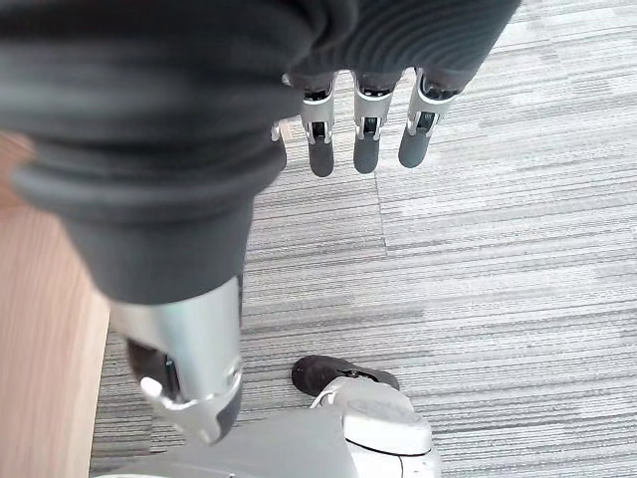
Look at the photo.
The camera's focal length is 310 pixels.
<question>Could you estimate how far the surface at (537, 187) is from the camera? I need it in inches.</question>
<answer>approximately 22.0 inches</answer>
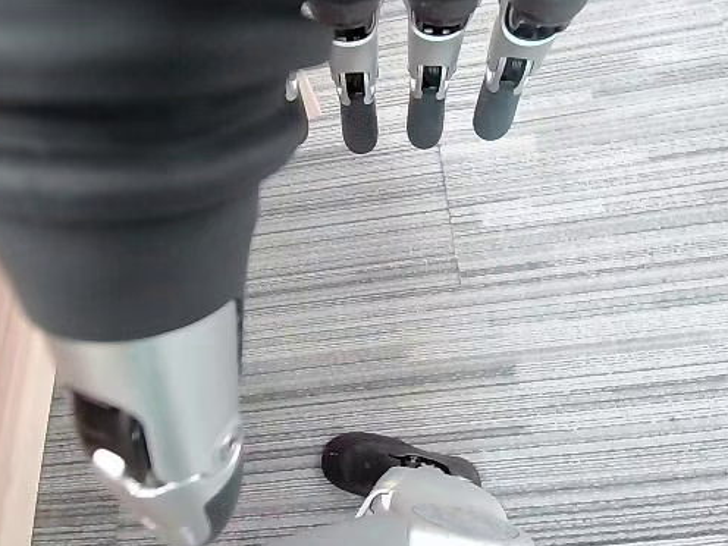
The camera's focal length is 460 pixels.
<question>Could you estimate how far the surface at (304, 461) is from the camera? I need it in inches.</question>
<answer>approximately 20.6 inches</answer>
